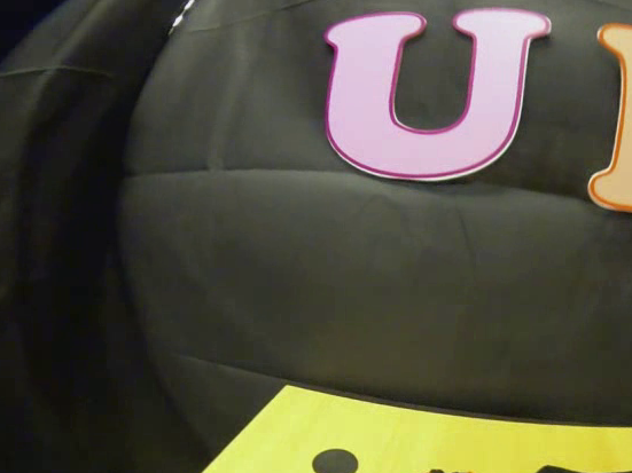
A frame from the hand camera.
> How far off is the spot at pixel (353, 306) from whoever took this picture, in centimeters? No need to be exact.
48 centimeters
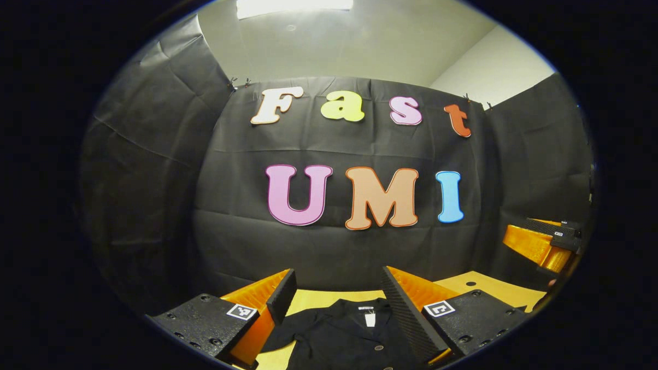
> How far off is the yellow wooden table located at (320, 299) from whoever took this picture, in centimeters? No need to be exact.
54 centimeters
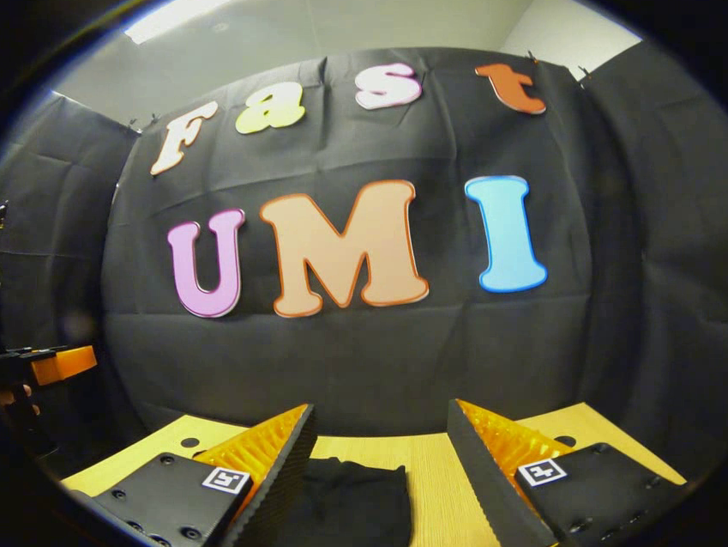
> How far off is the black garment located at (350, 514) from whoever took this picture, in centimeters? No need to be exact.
27 centimeters
